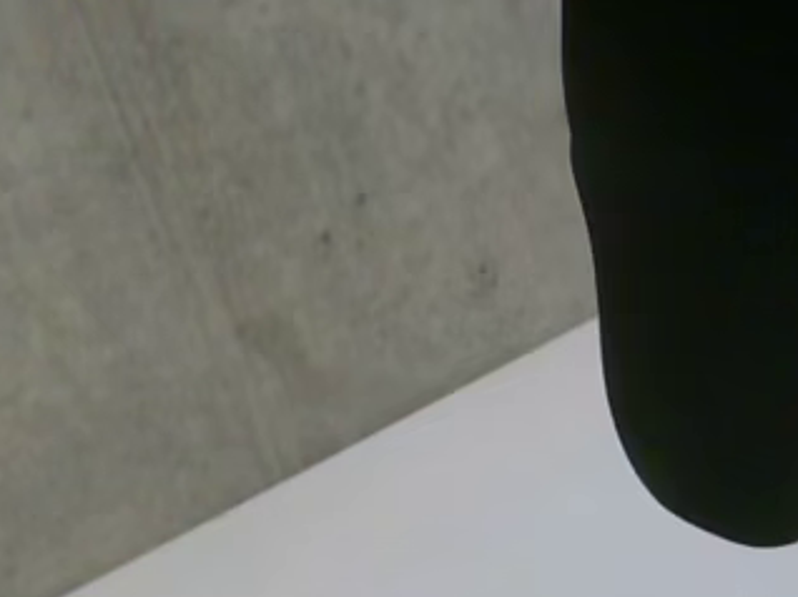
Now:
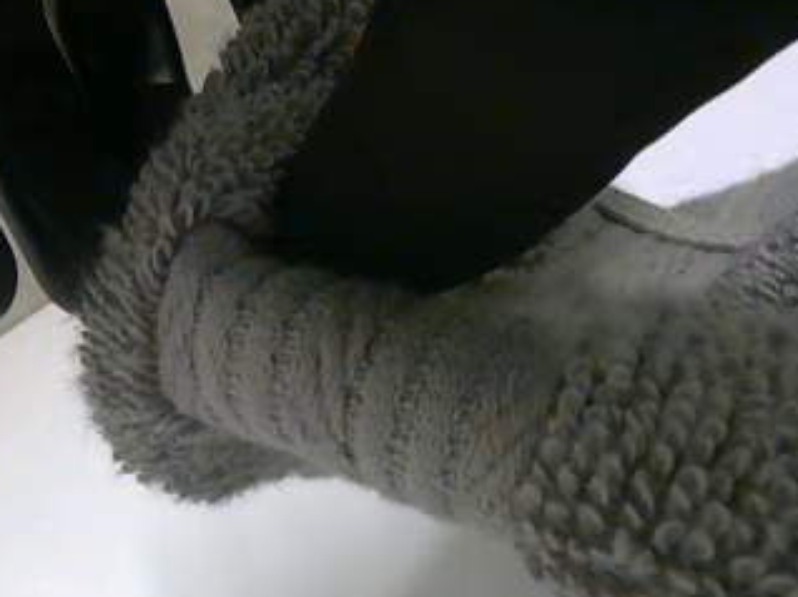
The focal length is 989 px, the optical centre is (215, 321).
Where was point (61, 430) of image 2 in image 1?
out of view
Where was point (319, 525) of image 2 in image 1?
out of view
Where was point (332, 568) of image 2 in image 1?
out of view
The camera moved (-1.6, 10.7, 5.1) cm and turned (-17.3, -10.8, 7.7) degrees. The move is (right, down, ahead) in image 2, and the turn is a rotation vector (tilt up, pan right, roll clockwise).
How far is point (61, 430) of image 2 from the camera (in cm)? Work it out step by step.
In image 1: out of view, so can't triangulate
Estimated depth ≈ 50.2 cm
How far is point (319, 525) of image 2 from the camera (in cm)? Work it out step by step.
In image 1: out of view, so can't triangulate
Estimated depth ≈ 32.7 cm
